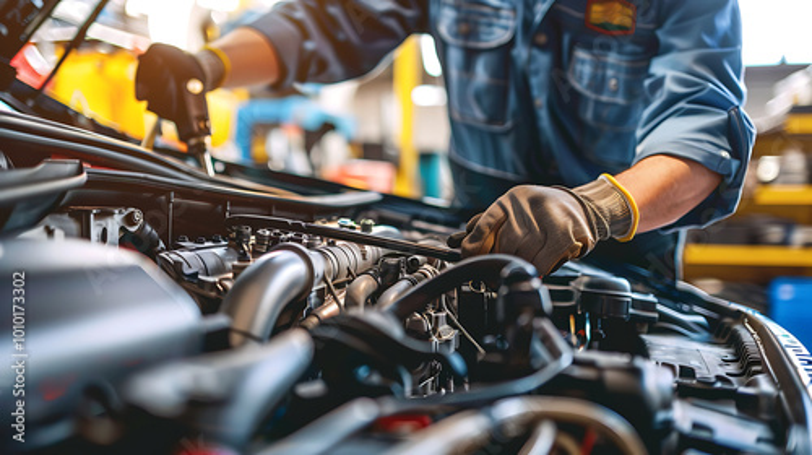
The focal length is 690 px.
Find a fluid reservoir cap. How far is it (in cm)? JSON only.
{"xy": [603, 296], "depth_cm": 69.7}
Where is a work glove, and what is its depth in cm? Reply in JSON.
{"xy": [551, 223], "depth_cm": 73.0}
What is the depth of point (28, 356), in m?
0.397
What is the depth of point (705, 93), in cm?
99.3
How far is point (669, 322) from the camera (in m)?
0.859
